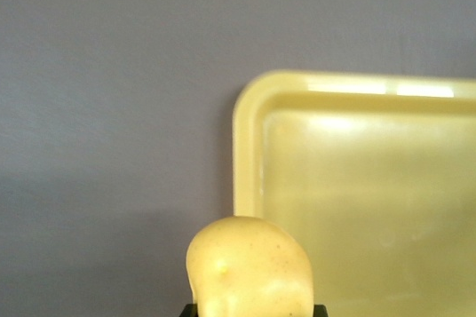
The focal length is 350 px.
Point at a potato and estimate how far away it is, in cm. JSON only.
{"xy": [249, 272], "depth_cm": 13.2}
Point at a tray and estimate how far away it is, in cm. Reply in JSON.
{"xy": [413, 185], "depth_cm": 31.0}
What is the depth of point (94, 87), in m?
0.26
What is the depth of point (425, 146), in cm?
30.5
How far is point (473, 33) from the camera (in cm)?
29.3
